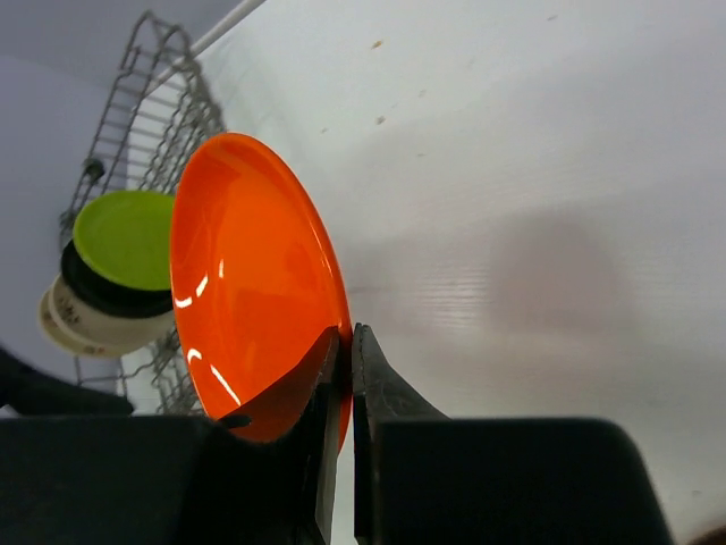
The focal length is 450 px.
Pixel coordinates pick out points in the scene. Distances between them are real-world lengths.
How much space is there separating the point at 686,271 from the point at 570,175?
0.08m

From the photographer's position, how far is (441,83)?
1.119ft

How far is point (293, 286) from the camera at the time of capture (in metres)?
0.19

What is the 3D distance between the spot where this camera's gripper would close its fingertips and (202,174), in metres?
0.11

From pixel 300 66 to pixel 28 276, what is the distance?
55.7 cm

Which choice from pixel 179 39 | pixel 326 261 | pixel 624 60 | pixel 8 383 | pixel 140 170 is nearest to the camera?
pixel 326 261

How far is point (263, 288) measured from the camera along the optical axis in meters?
0.20

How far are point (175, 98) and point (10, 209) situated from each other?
0.30m

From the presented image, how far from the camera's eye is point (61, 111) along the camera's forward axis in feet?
2.40

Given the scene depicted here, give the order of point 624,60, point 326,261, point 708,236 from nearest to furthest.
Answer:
point 326,261
point 708,236
point 624,60

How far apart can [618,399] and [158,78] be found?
31.35 inches

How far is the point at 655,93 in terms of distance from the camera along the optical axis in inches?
9.48

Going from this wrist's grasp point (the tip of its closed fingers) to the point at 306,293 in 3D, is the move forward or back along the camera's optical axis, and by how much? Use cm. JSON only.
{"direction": "forward", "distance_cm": 3.1}

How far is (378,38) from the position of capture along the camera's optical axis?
1.291 feet

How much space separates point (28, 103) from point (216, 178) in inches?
28.23

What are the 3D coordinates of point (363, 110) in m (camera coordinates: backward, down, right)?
(-0.399, -0.147, -0.001)

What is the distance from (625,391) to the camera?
0.24 m

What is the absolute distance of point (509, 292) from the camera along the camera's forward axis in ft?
0.95

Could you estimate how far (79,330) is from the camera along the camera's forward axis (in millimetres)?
519

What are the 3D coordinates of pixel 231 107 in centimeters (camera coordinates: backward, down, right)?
(-56.5, -21.3, -16.9)

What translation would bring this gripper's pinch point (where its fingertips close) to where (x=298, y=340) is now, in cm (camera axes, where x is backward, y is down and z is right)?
(-3.8, 0.8, -2.2)

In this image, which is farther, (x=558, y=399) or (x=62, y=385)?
(x=62, y=385)

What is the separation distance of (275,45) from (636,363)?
0.48m

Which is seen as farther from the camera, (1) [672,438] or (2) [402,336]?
(2) [402,336]

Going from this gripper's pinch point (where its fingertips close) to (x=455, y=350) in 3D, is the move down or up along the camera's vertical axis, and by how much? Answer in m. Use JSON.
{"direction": "down", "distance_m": 0.033}

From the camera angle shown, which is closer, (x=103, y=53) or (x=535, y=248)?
(x=535, y=248)

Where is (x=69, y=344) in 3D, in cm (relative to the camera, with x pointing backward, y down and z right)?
(-53.1, 8.3, -35.4)
